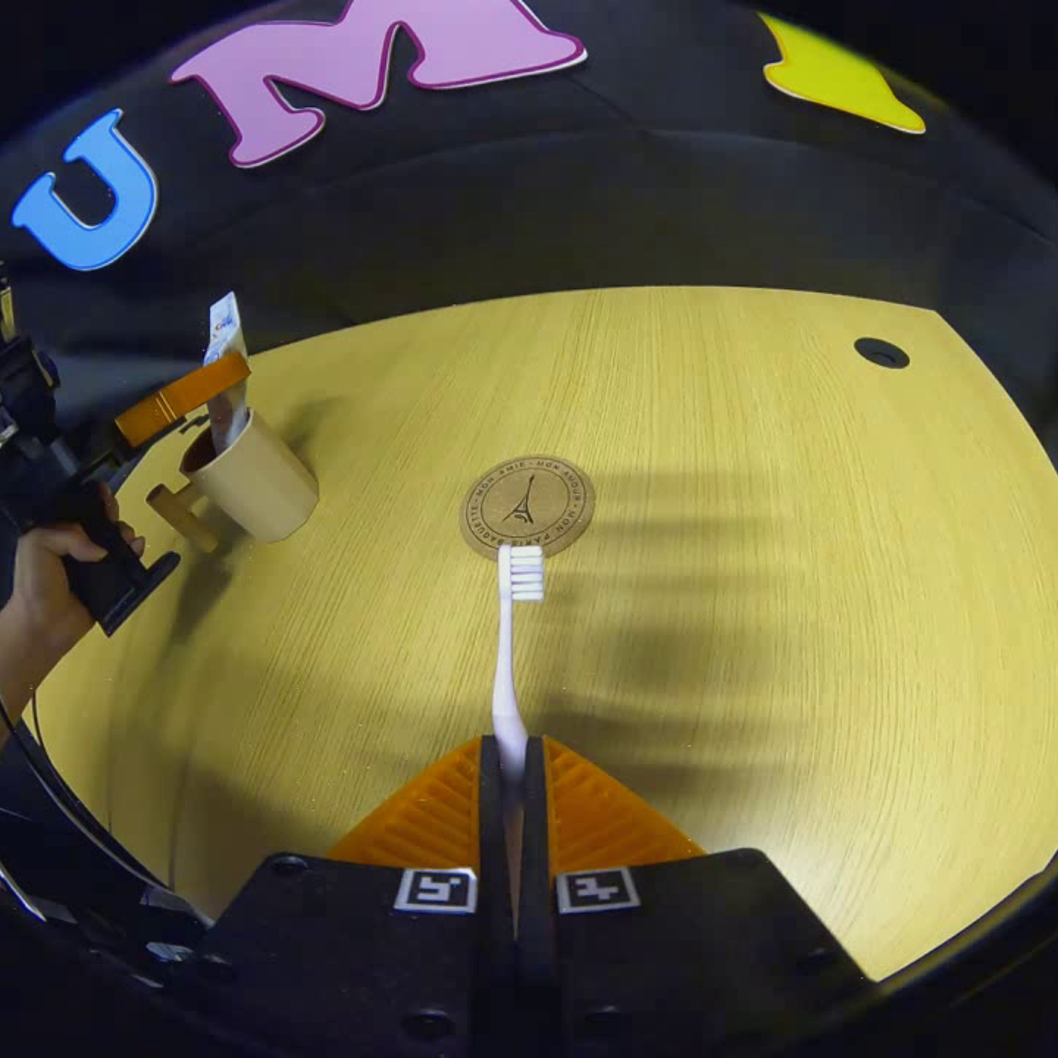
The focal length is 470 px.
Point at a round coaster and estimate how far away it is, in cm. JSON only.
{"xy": [532, 494], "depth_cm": 32.6}
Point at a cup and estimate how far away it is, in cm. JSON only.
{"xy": [252, 475], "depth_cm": 32.9}
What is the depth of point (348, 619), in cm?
31.1
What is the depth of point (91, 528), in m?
0.223
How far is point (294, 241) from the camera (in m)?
0.421
